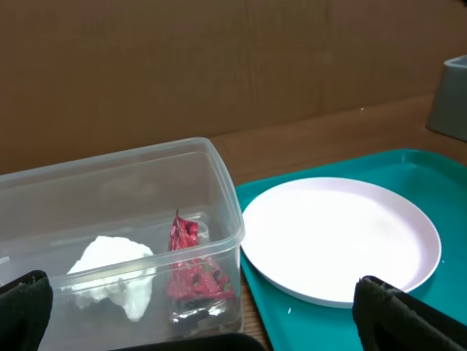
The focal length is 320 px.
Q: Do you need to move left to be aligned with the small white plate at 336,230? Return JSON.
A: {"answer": false}
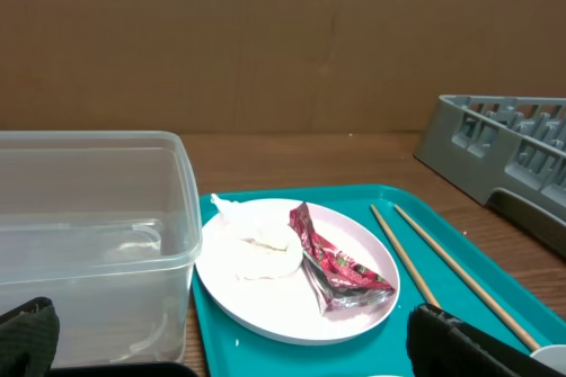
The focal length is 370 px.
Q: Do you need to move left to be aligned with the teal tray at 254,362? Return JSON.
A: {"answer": false}
